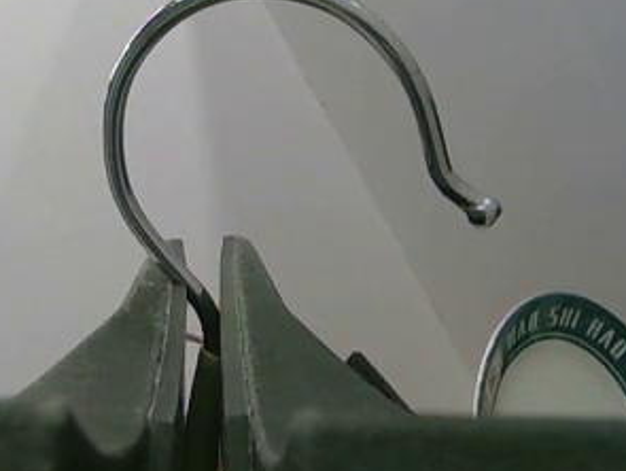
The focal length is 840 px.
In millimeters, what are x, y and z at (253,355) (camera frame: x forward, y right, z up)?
(93, -7, -13)

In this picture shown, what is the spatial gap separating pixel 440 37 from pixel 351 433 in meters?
0.954

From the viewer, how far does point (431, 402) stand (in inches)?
46.58

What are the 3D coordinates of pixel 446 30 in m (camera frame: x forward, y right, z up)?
(0.937, 0.148, 0.230)

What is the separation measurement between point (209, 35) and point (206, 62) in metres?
0.039

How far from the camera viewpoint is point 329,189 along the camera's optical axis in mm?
1129

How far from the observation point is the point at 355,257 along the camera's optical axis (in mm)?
1140

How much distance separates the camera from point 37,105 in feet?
3.044

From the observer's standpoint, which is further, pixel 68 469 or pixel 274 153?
pixel 274 153

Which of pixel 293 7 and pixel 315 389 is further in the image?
pixel 293 7

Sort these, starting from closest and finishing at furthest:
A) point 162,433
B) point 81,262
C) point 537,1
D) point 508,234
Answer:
point 162,433 < point 537,1 < point 81,262 < point 508,234

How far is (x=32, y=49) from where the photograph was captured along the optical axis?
93.3 centimetres

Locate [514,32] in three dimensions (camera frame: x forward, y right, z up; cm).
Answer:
(88.1, 20.9, 21.2)

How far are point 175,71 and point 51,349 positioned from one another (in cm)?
37.0

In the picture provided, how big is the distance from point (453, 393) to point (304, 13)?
1.836 feet

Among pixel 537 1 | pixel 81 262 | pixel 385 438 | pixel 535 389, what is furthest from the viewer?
pixel 81 262

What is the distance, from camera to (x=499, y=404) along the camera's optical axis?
0.508 m

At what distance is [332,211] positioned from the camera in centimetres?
112.7

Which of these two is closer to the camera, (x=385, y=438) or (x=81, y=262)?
(x=385, y=438)

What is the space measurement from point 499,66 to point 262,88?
1.051 ft

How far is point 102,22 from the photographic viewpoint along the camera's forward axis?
98.3 cm

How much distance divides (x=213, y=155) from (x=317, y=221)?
0.169 m

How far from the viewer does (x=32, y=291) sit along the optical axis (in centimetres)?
90.2
